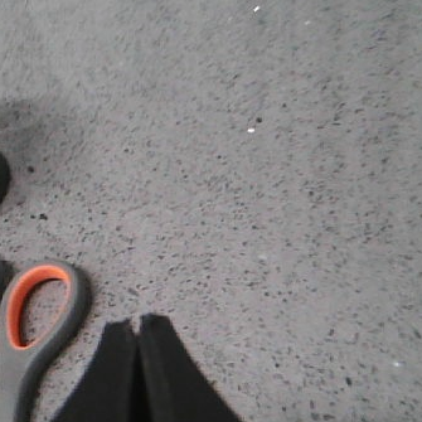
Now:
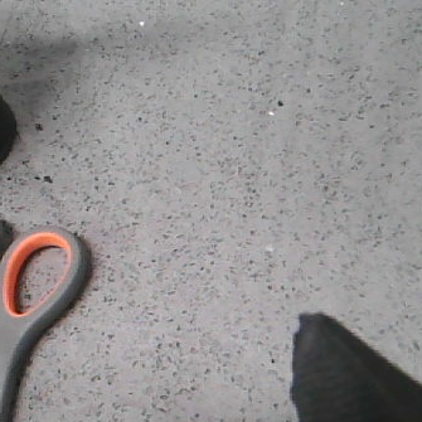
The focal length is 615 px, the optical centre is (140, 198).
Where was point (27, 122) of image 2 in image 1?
[19, 166]
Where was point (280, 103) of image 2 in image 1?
[258, 120]
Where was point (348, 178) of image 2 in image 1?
[331, 181]
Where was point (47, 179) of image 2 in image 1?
[42, 217]
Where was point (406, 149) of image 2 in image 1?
[384, 147]
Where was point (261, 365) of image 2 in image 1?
[266, 371]
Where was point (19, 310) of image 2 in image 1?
[24, 344]
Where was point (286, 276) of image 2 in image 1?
[282, 281]
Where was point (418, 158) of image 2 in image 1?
[397, 154]
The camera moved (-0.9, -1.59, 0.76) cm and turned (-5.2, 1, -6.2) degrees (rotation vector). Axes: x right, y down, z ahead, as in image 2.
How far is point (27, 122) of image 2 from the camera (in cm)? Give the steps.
Match in image 1: (19, 166)
Lens distortion: small
Corrected for the turn = (19, 166) rotated by (5.2, -1, 6.2) degrees = (14, 96)
Disparity in y = 96 - 122 = -26 px
Pixels from centre = 96 - 198 = -102 px
Depth = (focal length * move down - pixels from centre * move ahead) / disparity = (615 * (-1.59) - (-102) * 0.76) / (-26) = (-977.85 - (-77.52)) / (-26) = -900.33 / (-26) = 34.6 cm
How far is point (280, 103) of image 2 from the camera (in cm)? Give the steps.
Match in image 1: (258, 120)
Lens distortion: small
Corrected for the turn = (258, 120) rotated by (5.2, -1, 6.2) degrees = (259, 76)
Disparity in y = 76 - 103 = -27 px
Pixels from centre = 76 - 198 = -122 px
Depth = (focal length * move down - pixels from centre * move ahead) / disparity = (615 * (-1.59) - (-122) * 0.76) / (-27) = (-977.85 - (-92.72)) / (-27) = -885.13 / (-27) = 32.8 cm
